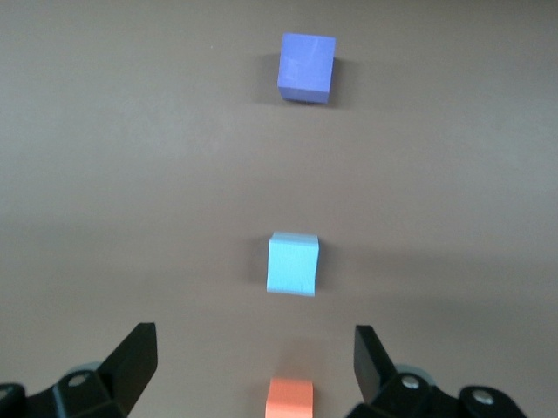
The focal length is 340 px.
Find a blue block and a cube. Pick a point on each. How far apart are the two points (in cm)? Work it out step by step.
Blue block: at (307, 54), depth ≈ 37.8 cm
Cube: at (289, 396), depth ≈ 45.1 cm
Difference in the image plane ≈ 42.7 cm
Depth difference = 45.1 − 37.8 = 7.3 cm
Distance = √(difference in the image plane² + depth difference²) = √(42.7² + 7.3²) = 43.3 cm
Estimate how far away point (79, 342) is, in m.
0.50
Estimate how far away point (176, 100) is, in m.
0.45
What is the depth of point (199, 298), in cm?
48.1
